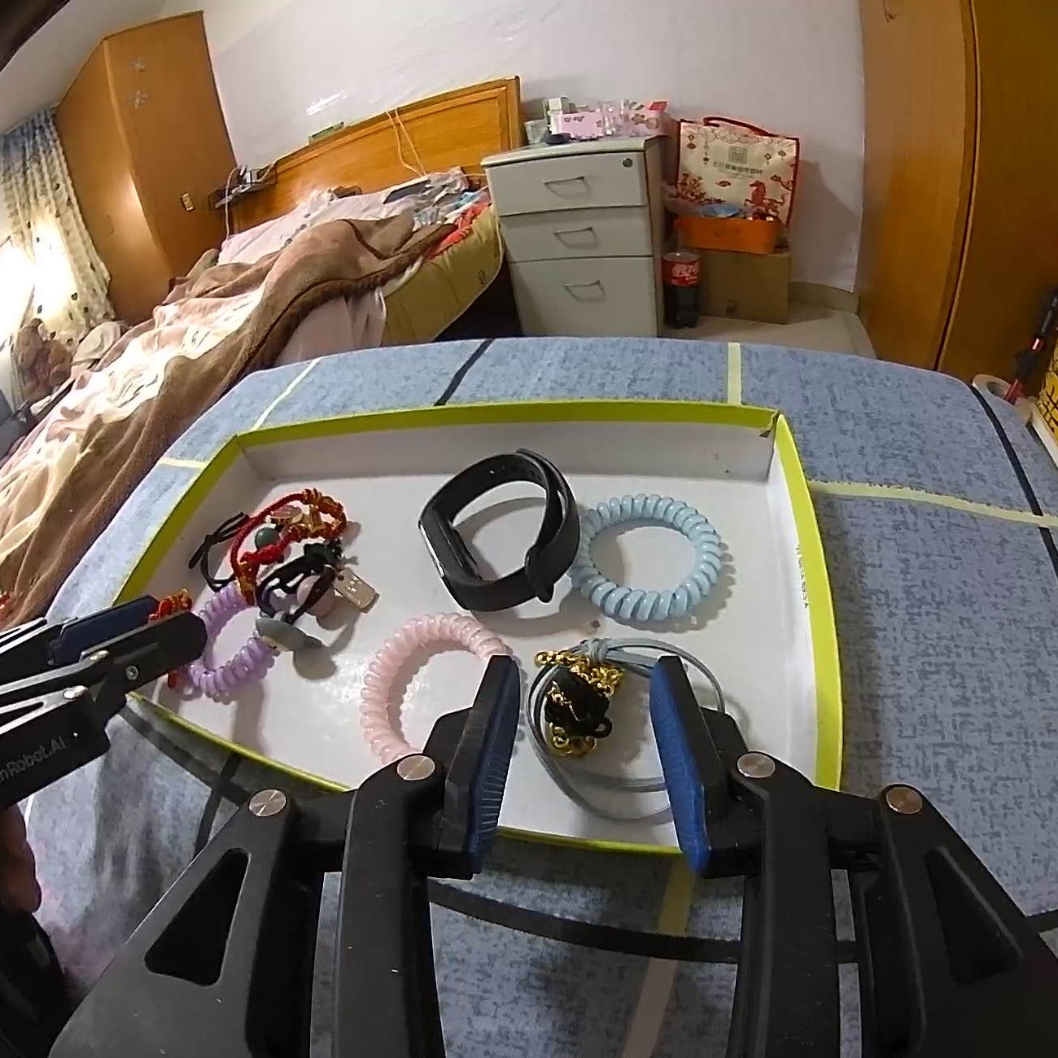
Estimate depth: the brown blanket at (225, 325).
(A) 38.9 cm
(B) 9.4 cm
(C) 19.1 cm
(D) 79.1 cm
(D)
Estimate depth: the black wristband at (550, 556).
(A) 8.2 cm
(B) 15.5 cm
(B)
Estimate depth: the tray at (762, 630).
(A) 7.1 cm
(B) 3.3 cm
(C) 15.1 cm
(C)
Give me the width of the black wristband at (550, 556), please.
(A) 11.6 cm
(B) 7.6 cm
(C) 3.3 cm
(D) 5.0 cm
(D)
